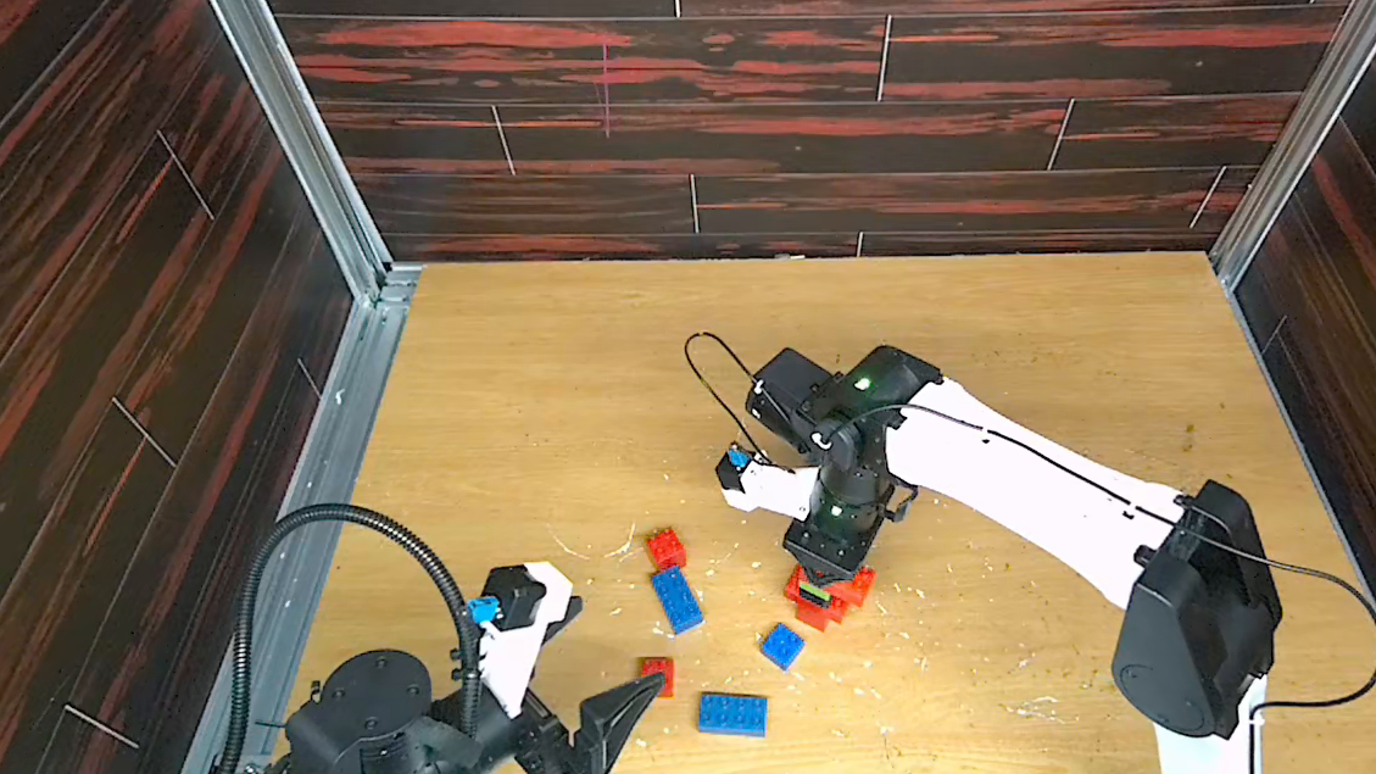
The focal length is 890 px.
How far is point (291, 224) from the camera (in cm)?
108.6
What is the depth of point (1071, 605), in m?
0.93
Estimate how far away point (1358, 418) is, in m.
0.99
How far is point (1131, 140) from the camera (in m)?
1.09
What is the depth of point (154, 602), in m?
0.83
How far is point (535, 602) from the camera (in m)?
0.56
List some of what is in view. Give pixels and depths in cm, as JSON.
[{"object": "small blue lego brick", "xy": [783, 646], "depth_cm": 88.4}]
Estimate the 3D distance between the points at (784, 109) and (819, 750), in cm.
68.6
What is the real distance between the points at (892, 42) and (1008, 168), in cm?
24.1
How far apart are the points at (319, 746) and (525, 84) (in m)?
0.76
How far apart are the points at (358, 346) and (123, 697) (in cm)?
52.7
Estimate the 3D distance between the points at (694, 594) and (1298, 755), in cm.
59.4
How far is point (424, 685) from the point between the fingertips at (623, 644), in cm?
18.5
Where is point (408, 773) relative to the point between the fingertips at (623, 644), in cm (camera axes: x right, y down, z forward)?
-9.8, 2.3, -15.8
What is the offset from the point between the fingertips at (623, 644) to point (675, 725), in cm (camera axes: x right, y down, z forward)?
2.2, 13.7, 18.8
